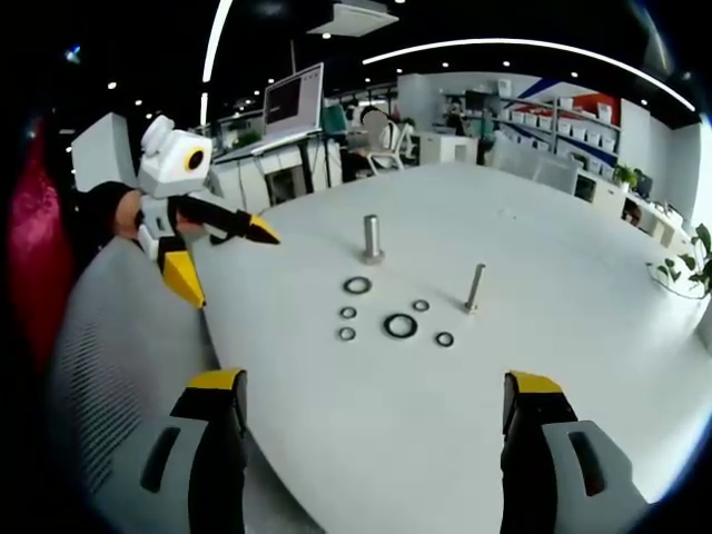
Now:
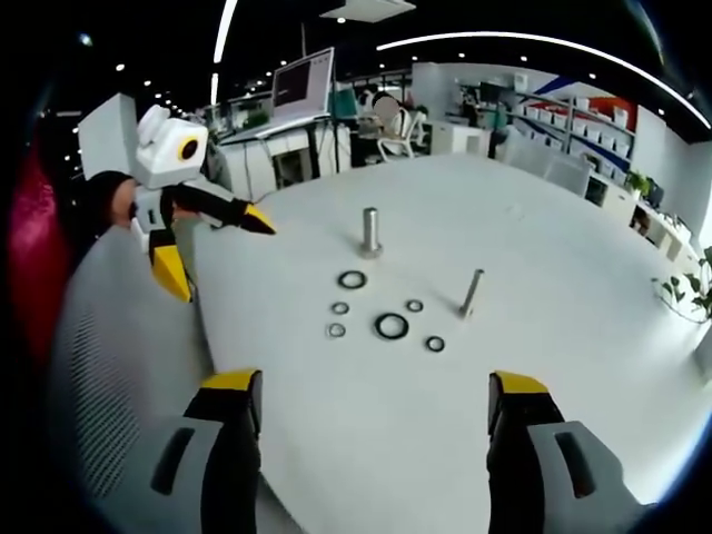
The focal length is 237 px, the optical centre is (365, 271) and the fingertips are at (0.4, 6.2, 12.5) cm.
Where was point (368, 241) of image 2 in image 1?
[370, 248]
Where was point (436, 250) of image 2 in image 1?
[436, 253]
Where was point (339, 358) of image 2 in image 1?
[350, 360]
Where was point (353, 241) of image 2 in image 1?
[355, 249]
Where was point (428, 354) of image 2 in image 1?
[438, 349]
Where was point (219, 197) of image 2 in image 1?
[224, 208]
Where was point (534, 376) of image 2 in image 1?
[547, 376]
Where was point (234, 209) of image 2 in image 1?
[238, 220]
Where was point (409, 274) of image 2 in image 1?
[412, 276]
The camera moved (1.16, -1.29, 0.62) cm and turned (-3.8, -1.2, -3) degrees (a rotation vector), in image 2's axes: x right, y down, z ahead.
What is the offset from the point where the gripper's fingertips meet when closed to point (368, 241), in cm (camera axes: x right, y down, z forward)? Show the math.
Match in image 1: (370, 248)
Lens distortion: small
Without the rotation = (370, 248) rotated by (3.8, 1.2, 3) degrees = (377, 232)
Parallax in x = 377 − 368 = 9 px, too small to triangulate
Depth ≈ 30.5 cm
Right of the camera = (x − centre x) × depth ÷ focal length = (368 − 365) × 30.5 ÷ 237 = 0.4 cm
Down from the camera = (y − centre y) × depth ÷ focal length = (241 − 271) × 30.5 ÷ 237 = -3.9 cm
Offset = (right, down, depth) − fingertips = (0.4, -3.9, 30.5) − (0.4, 6.2, 12.5) = (0.0, -10.1, 18.0) cm
Would the fingertips close on that exact spot? no
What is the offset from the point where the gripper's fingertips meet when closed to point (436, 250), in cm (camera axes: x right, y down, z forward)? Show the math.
Match in image 1: (436, 253)
Lens distortion: small
Without the rotation = (436, 253) rotated by (3.8, 1.2, 3) degrees = (443, 241)
Parallax in y = 241 − 250 = -9 px, too small to triangulate
Depth ≈ 32.8 cm
Right of the camera ≈ 10.2 cm
Down from the camera ≈ -3.0 cm
Offset = (right, down, depth) − fingertips = (10.2, -3.0, 32.8) − (0.4, 6.2, 12.5) = (9.8, -9.2, 20.3) cm
Would the fingertips close on that exact spot? no
